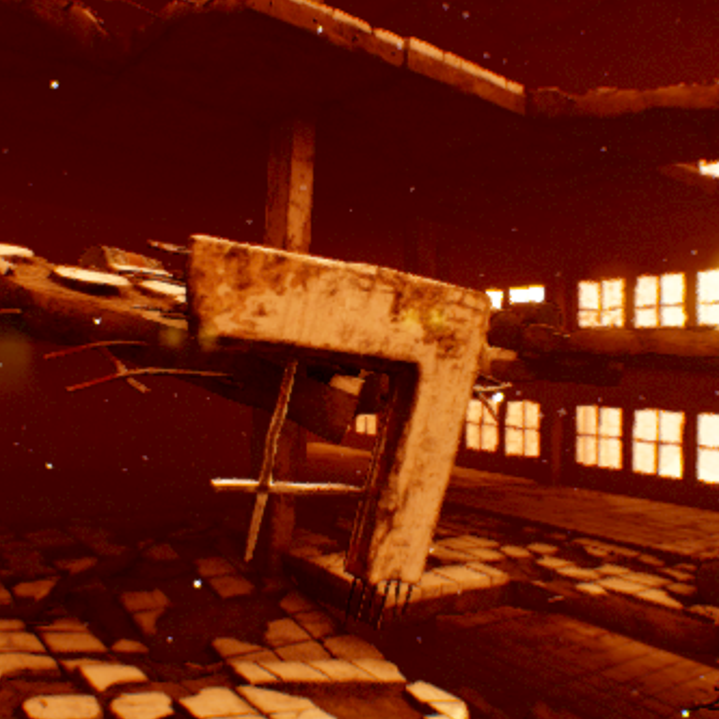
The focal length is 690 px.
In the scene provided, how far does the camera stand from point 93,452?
15077 mm

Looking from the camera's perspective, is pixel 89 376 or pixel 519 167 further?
pixel 89 376

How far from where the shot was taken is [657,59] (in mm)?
13321

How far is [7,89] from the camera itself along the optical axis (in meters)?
8.48

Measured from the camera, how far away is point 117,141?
10.3 meters

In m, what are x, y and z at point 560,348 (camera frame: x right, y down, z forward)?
(2.45, -0.16, 8.67)

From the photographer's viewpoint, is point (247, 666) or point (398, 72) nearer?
point (247, 666)

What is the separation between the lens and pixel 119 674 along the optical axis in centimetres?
549

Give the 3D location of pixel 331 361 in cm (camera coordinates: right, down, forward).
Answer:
(-15, 0, 356)

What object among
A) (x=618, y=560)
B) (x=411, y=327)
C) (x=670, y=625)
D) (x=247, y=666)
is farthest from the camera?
(x=618, y=560)

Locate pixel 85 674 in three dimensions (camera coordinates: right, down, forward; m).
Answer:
(-2.12, 2.41, 5.34)

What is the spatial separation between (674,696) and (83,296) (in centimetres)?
1278

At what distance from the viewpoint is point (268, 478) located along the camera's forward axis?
362 cm

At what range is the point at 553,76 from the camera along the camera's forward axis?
46.5 ft

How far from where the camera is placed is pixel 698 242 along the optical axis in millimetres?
14850

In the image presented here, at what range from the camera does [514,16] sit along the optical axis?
11.9 metres

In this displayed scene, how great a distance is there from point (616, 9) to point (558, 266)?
22.0 ft

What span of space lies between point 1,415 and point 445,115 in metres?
10.7

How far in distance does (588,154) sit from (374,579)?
8.27 meters

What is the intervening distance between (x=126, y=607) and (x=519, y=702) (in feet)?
24.5

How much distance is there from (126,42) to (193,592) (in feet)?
21.1

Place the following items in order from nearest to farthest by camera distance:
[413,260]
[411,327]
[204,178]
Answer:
[411,327] → [204,178] → [413,260]

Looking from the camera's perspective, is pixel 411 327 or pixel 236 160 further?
pixel 236 160
